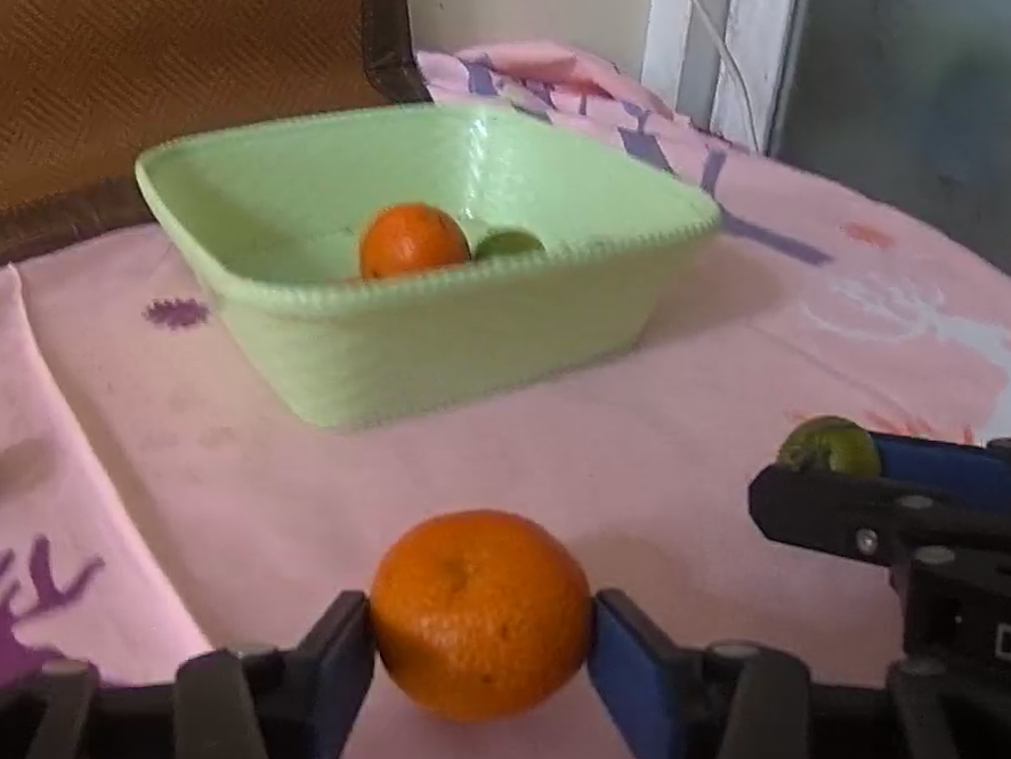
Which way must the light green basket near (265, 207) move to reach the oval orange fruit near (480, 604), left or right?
right
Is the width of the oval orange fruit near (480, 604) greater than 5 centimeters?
no
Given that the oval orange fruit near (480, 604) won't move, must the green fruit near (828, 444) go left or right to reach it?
left
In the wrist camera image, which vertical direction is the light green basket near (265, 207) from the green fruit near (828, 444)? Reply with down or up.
up
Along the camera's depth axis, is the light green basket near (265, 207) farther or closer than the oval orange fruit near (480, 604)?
farther
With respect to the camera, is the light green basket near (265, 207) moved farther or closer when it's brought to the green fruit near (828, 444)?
closer
